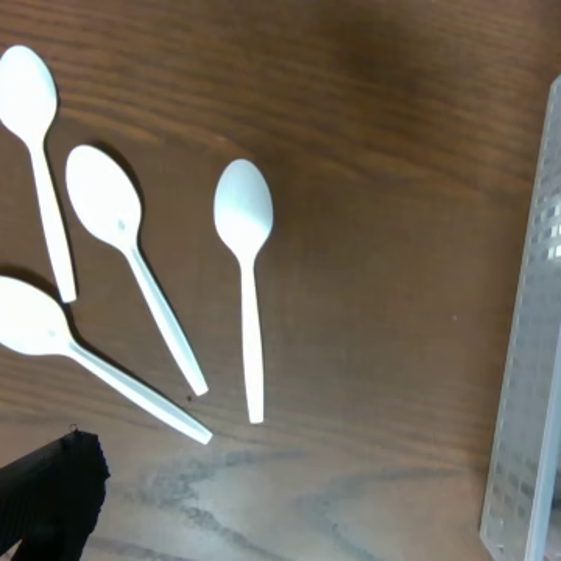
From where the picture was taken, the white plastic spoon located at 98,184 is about 31 cm away.
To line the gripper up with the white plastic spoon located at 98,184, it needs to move 15 cm to the left.
